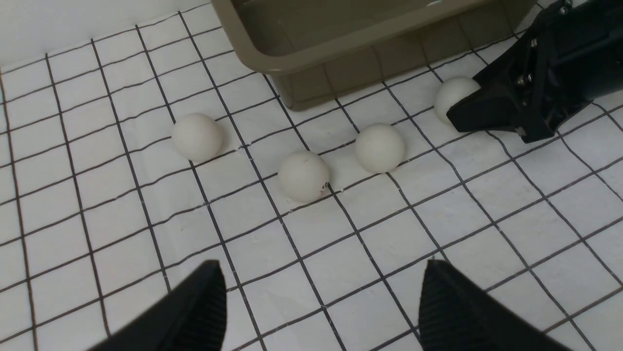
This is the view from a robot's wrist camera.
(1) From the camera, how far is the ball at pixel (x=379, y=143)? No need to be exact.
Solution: About 34 centimeters
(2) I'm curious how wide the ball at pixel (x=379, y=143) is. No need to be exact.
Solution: About 4 centimeters
